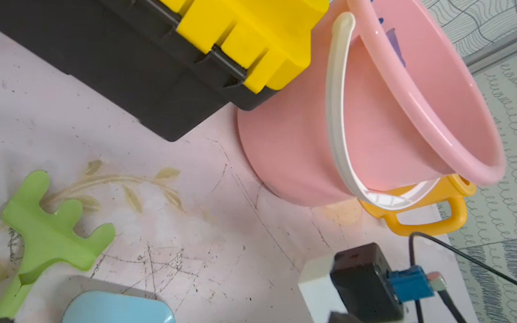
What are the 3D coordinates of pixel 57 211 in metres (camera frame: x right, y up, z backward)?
(-0.135, -0.032, -0.194)

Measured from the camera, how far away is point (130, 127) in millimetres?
286

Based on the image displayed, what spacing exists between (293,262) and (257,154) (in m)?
0.121

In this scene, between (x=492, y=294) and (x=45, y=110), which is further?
(x=492, y=294)

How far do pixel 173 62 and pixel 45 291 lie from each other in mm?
175

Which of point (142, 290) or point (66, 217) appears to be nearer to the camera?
point (66, 217)

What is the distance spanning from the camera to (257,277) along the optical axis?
1.106ft

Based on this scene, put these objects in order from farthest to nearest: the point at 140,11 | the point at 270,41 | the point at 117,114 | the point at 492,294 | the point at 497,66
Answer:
the point at 497,66, the point at 492,294, the point at 117,114, the point at 270,41, the point at 140,11

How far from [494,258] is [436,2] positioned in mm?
461

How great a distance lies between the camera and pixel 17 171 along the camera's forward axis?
201mm

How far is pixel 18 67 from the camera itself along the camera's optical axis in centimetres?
22.5

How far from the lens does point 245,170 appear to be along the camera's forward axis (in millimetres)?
384

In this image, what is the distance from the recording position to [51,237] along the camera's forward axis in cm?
19.7

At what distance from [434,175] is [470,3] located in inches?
20.81

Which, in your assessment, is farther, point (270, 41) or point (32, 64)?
point (32, 64)

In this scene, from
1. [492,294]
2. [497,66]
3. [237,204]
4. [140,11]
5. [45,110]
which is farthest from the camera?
[497,66]

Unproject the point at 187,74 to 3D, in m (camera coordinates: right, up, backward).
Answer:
(-0.054, 0.061, -0.236)

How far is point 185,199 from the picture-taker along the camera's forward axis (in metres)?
0.306

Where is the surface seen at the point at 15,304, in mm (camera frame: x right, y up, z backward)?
(-144, -82, -167)

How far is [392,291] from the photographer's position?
0.207m

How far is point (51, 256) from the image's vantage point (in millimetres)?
196

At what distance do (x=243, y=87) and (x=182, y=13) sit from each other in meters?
0.063

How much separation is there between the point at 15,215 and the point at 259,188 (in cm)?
26.0
